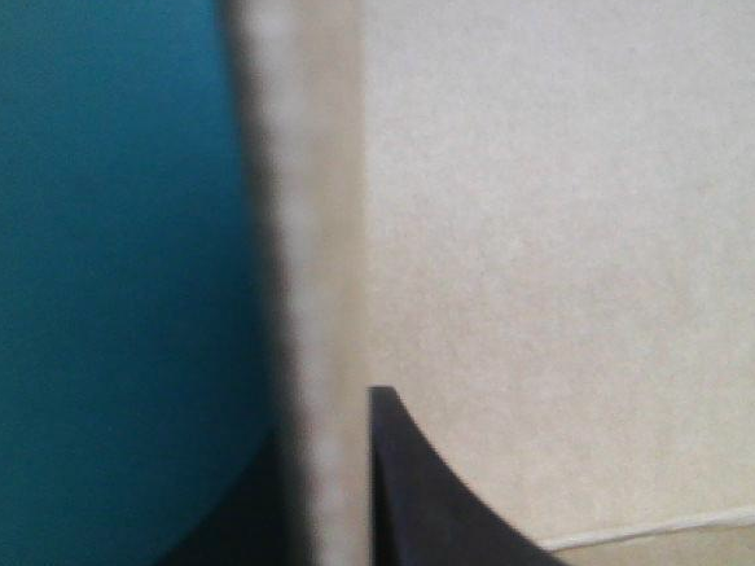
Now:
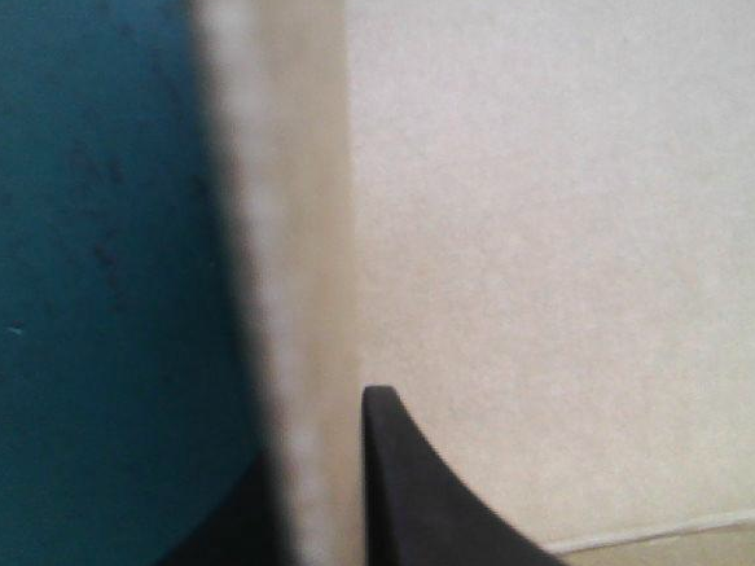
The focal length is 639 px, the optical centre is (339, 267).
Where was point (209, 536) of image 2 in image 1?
on the gripper
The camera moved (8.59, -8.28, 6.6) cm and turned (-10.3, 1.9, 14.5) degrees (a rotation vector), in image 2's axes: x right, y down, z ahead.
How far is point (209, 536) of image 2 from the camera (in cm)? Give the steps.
Same point in image 1: it moves with the camera, so can't triangulate
Depth ≈ 7.2 cm
